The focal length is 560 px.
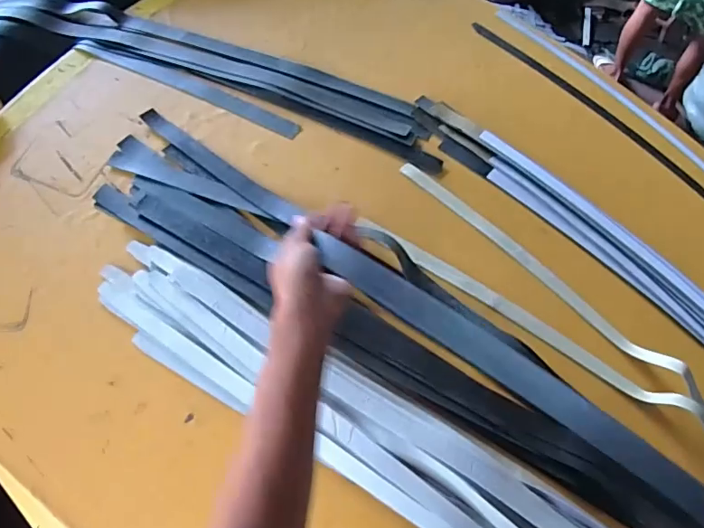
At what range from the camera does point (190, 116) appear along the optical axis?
2.702 ft

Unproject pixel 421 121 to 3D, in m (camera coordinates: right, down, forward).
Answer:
(0.105, -0.231, 0.865)

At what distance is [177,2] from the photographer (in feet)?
3.091

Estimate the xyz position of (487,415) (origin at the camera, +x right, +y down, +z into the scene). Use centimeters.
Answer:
(16.7, 18.4, 65.1)

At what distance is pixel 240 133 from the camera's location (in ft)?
2.683

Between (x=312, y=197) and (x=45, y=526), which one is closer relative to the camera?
(x=45, y=526)

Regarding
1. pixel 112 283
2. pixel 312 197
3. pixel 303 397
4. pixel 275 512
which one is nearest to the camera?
pixel 275 512

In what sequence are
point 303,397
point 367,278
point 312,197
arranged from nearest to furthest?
point 303,397 → point 367,278 → point 312,197

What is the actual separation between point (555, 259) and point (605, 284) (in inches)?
3.48

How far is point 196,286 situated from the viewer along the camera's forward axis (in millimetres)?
686

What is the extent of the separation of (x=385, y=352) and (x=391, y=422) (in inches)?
3.67

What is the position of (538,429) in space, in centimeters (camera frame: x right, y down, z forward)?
(23.5, 20.2, 64.6)

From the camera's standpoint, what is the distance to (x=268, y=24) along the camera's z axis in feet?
3.106

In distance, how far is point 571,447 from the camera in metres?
0.639

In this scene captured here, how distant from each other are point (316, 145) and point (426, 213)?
0.631 feet

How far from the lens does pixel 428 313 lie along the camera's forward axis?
495mm

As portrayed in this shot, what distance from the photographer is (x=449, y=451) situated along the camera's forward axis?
2.006ft

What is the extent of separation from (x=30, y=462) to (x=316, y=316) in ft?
1.337

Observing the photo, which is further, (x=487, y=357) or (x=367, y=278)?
(x=367, y=278)

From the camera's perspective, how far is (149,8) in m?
0.929

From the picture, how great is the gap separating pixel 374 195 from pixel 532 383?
16.28 inches

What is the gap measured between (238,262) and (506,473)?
0.426 metres

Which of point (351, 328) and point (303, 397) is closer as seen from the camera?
point (303, 397)
